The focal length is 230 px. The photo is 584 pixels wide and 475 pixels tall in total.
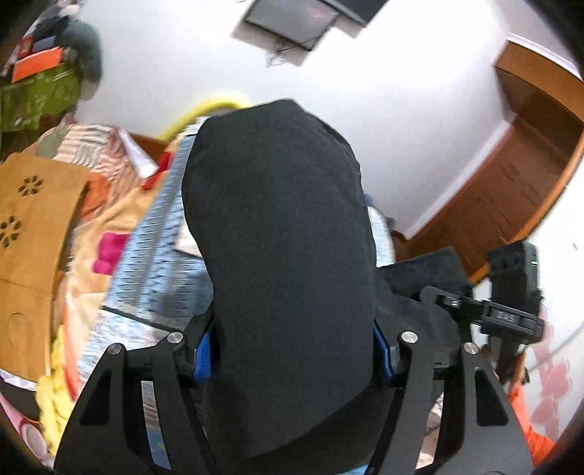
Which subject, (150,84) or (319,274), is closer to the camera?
(319,274)

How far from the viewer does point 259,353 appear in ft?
0.24

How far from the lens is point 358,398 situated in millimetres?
71

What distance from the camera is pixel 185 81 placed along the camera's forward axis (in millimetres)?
879

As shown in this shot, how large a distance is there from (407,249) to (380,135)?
1.34 metres

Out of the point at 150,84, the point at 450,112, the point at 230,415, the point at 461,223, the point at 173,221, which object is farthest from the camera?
the point at 461,223

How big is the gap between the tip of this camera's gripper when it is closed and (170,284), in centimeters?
27.2

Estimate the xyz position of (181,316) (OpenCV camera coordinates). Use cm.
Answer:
(-16.6, 12.1, 29.2)

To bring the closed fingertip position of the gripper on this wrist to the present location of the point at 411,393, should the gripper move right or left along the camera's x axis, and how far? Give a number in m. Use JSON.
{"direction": "right", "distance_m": 0.035}

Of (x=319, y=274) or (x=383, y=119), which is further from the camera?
(x=383, y=119)

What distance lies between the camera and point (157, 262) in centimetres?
32.3

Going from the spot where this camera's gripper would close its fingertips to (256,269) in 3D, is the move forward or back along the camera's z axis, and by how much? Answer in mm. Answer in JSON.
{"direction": "back", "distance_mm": 46}

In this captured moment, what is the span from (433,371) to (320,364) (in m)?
0.04

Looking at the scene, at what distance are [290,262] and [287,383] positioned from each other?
0.151 ft

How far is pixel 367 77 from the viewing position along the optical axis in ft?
3.35

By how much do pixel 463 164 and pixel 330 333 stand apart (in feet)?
7.81

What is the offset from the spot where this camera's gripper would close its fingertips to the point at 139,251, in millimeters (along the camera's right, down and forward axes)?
(-257, -9, 183)

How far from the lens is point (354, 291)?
8.5cm

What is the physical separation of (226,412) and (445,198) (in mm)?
2460

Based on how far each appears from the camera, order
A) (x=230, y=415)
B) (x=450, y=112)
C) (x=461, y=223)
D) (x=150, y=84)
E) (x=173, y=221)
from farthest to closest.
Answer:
(x=461, y=223)
(x=450, y=112)
(x=150, y=84)
(x=173, y=221)
(x=230, y=415)

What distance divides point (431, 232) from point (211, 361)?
7.824 ft

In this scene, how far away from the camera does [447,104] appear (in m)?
1.16

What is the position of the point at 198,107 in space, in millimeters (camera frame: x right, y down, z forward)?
(-516, -703, 1004)

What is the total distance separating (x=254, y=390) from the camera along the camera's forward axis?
68mm

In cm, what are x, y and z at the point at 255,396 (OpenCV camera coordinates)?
(-1.4, 6.0, 6.7)

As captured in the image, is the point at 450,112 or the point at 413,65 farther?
the point at 450,112

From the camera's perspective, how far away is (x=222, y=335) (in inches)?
3.16
